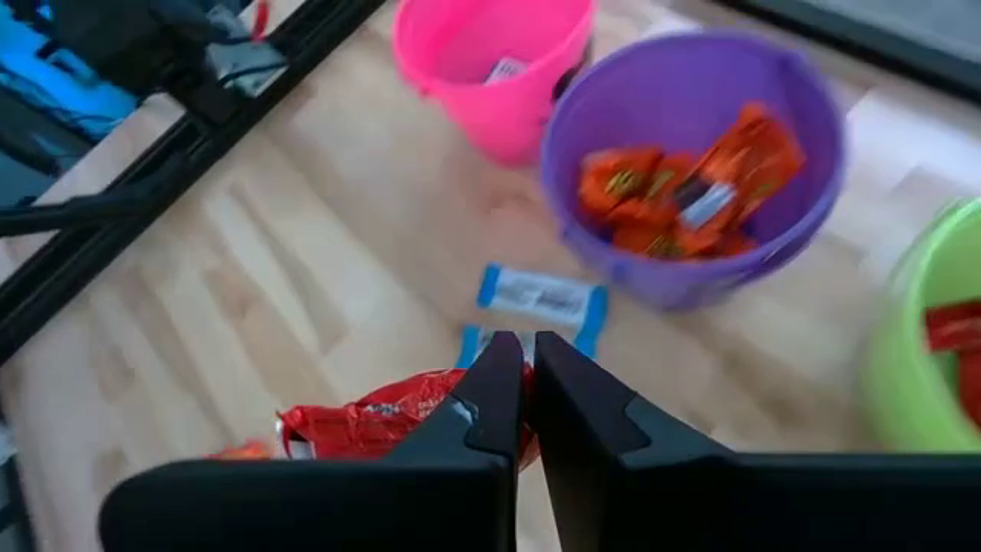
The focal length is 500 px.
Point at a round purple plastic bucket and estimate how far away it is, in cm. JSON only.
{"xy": [662, 97], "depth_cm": 31.0}
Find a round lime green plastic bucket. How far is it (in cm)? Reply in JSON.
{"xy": [921, 422], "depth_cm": 19.7}
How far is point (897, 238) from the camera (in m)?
0.310
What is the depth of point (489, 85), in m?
0.305
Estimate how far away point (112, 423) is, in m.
0.445
